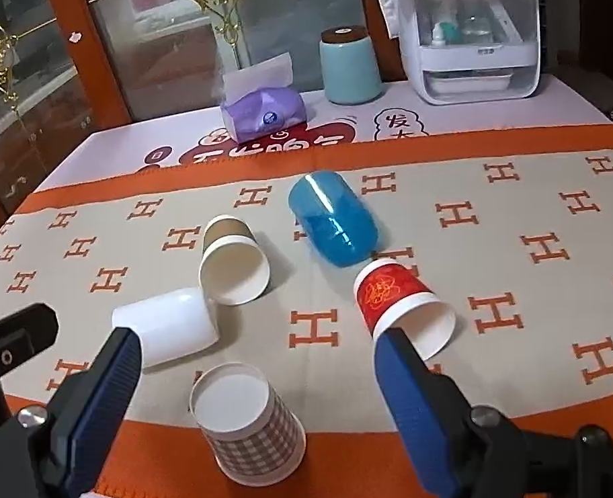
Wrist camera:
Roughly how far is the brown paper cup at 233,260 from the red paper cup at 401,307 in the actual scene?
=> ~181 millimeters
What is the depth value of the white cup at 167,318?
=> ~349 millimeters
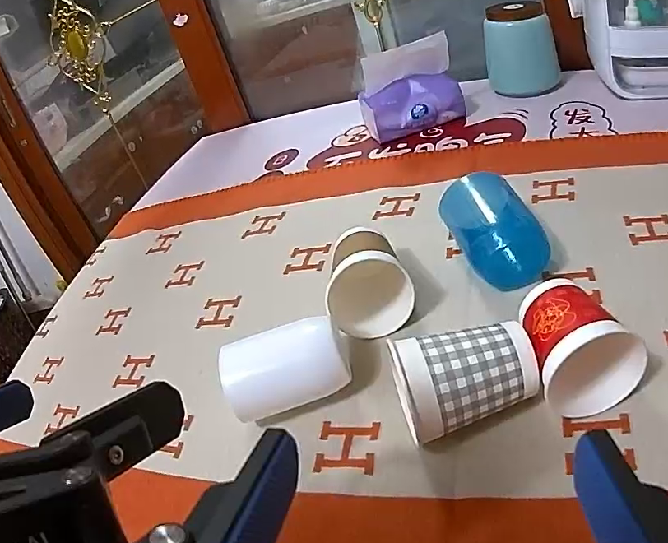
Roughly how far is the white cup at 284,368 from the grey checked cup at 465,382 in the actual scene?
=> ~135 millimeters
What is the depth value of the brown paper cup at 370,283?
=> ~404 millimeters
